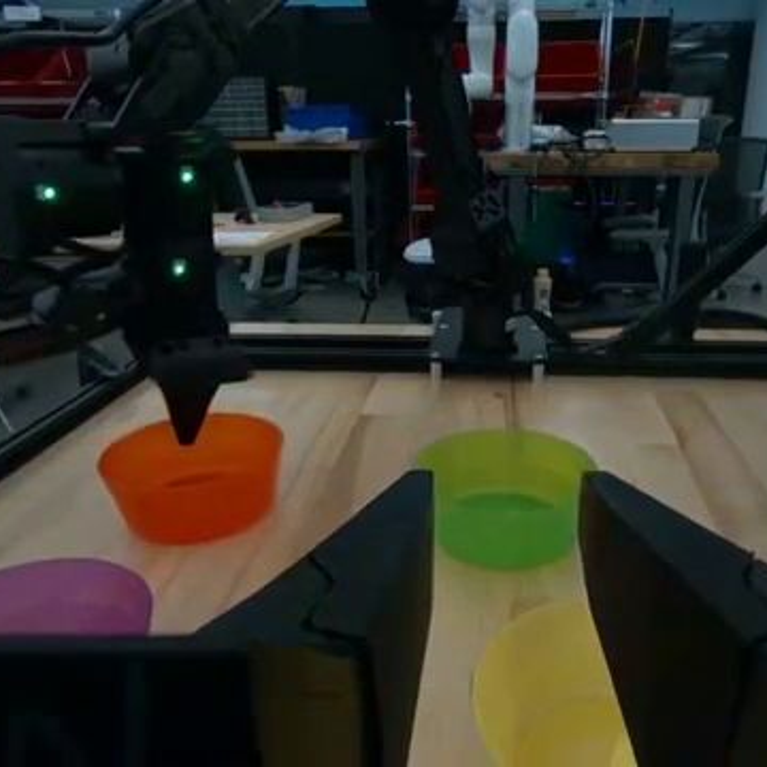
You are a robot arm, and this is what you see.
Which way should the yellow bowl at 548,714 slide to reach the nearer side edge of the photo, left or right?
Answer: right
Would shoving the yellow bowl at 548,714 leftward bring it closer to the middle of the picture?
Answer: yes
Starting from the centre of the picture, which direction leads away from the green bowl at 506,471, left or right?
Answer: left
